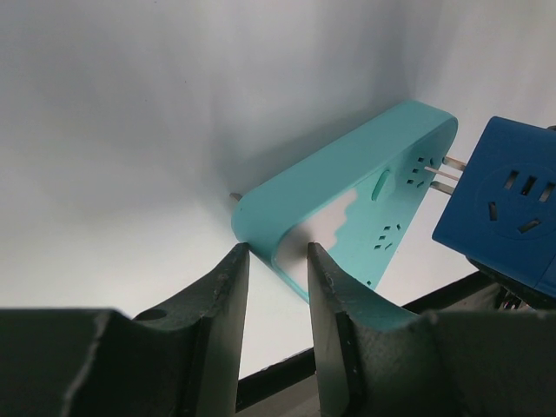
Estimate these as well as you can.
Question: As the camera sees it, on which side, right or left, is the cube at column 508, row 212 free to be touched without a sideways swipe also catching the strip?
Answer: Right

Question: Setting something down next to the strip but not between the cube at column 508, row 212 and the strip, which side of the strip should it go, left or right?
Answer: Left

